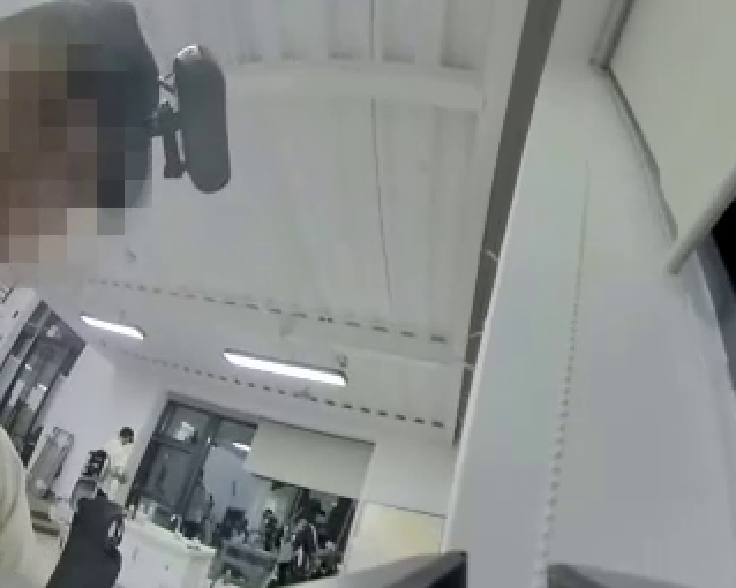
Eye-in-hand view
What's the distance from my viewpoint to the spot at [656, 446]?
0.16 meters.
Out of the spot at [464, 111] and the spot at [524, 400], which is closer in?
The spot at [524, 400].
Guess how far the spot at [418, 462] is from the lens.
3.43 meters.
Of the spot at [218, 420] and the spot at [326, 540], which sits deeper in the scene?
The spot at [218, 420].
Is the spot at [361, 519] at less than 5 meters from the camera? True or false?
True.
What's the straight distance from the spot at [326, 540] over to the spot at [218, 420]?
2.22 meters.
